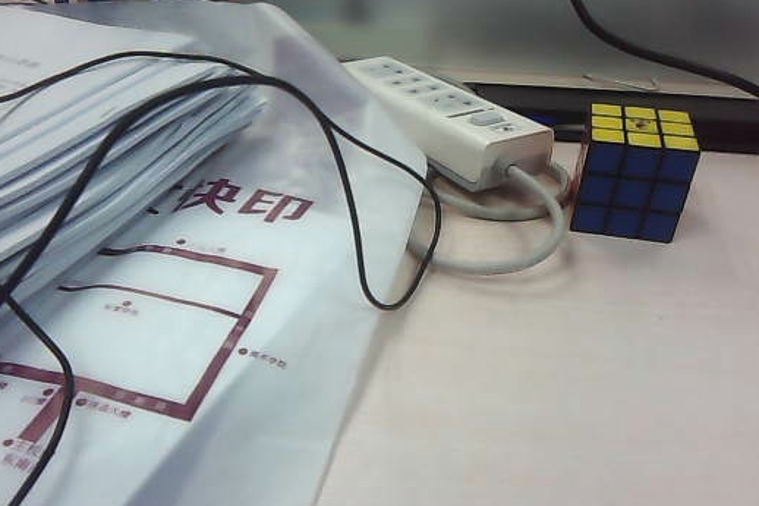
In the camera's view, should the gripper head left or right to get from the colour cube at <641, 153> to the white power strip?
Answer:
Left.
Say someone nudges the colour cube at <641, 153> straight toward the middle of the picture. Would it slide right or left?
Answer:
Left.
